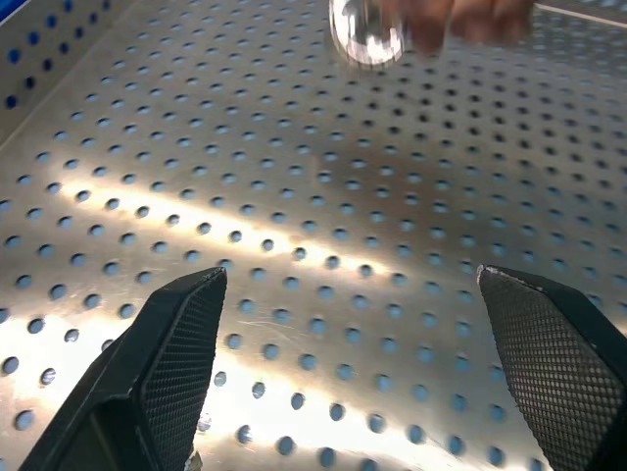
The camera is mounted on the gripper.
Estimate depth: pixel <293, 245>. Report lengths in millimeters. No need to be exact.
=> roughly 185 mm
What is the true 3D distance from pixel <85, 180> to pixel <417, 309>? Report lengths in millimeters. No need to be exact.
=> roughly 174 mm
Work out how far pixel <79, 244> is from the camera's viewpoint. Report lengths in millimeters. No need to be exact.
=> roughly 176 mm
I need to know which is nearer the camera, pixel <230, 236> or pixel <431, 168>.
=> pixel <230, 236>
depth check: pixel <85, 180> vs pixel <329, 320>, which is farther
=> pixel <85, 180>
From where this photo was taken, how far away is pixel <417, 309>? Report lengths in millimeters. No need to be exact.
=> roughly 175 mm
